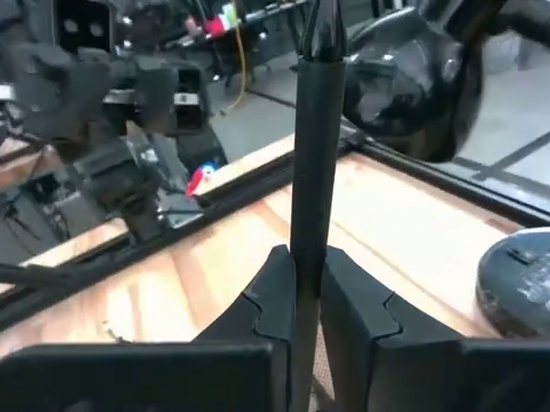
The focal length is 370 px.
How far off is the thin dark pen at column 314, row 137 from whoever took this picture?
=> 8.0 centimeters.
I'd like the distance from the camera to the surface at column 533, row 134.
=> 213.2 centimeters.
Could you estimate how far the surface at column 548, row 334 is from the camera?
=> 26.8 centimeters.
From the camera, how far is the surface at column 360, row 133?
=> 65.5 centimeters.
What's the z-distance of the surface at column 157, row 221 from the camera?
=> 56.9 centimeters.
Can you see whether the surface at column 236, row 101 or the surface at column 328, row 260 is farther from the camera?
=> The surface at column 236, row 101.
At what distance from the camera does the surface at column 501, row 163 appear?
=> 201.6 centimeters.
